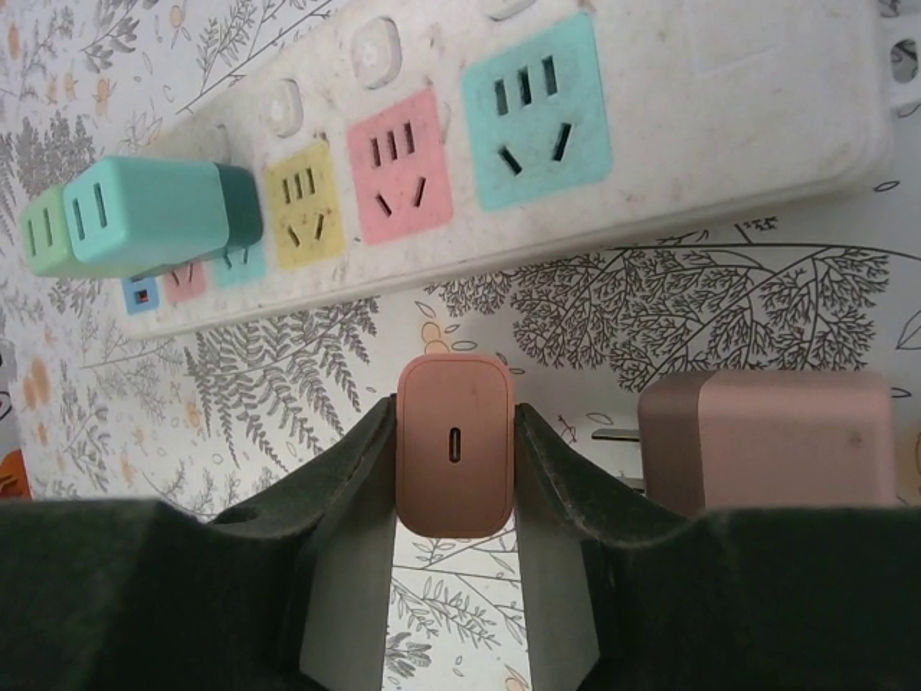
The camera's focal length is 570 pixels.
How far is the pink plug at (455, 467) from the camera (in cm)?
13.1
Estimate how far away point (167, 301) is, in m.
0.24
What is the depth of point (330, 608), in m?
0.07
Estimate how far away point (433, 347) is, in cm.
19.2
